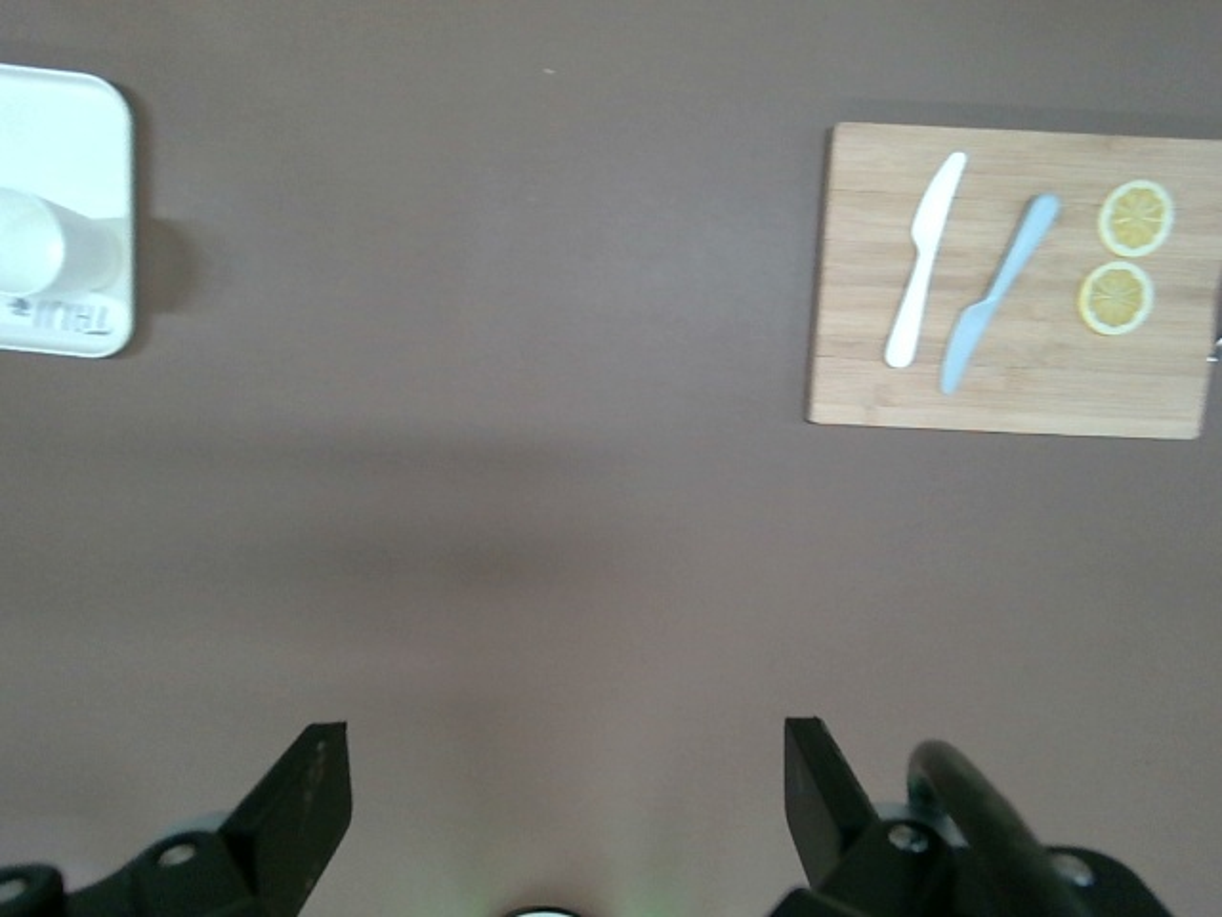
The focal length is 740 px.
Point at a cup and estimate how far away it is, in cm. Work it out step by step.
Pixel: (58, 253)
Edge pixels: (60, 207), (60, 295)
Apparent size = 295 - 207 = 88 px
Actual size ≈ 6.3 cm
Depth = focal length * actual size / apparent size = 740 * 6.3 / 88 = 53.0 cm
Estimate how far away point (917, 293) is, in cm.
59.8
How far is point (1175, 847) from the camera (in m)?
0.694
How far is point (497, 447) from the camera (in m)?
0.630
